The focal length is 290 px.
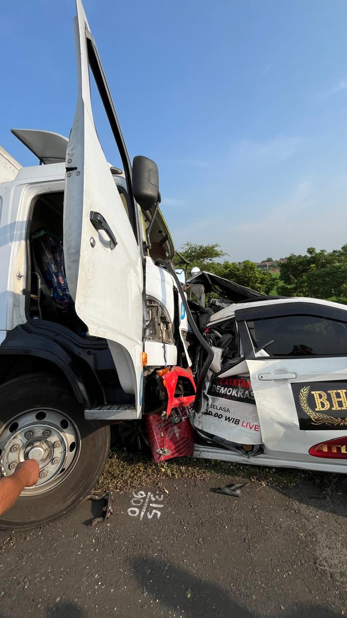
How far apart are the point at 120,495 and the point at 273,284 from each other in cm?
941

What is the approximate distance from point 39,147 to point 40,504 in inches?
112

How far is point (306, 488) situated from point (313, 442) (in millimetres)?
478

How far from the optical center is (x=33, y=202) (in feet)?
7.25

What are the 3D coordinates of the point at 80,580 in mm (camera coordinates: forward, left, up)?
(1710, 554, -1608)

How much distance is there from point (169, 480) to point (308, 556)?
109 centimetres

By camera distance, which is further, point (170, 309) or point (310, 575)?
point (170, 309)

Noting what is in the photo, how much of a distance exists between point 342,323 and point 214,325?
1.15m

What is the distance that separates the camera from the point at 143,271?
227cm

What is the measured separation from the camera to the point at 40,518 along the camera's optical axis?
2.01 meters

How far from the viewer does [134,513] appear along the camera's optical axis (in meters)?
2.15

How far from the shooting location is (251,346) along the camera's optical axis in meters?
2.50

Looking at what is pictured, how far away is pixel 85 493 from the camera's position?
209cm

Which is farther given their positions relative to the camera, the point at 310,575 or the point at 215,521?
the point at 215,521

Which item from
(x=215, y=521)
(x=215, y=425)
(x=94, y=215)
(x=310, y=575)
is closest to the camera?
(x=94, y=215)

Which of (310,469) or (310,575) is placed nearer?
(310,575)

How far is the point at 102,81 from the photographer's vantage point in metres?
1.70

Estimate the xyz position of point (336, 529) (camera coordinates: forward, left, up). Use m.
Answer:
(2.01, -1.13, -1.53)

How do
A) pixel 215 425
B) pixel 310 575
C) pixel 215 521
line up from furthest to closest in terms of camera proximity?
pixel 215 425
pixel 215 521
pixel 310 575

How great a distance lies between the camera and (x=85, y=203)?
1.33 m

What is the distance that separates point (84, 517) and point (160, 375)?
1188 mm

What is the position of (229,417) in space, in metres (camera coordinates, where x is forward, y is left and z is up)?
(2.47, -0.48, -0.93)

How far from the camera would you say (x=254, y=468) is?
2.55 metres
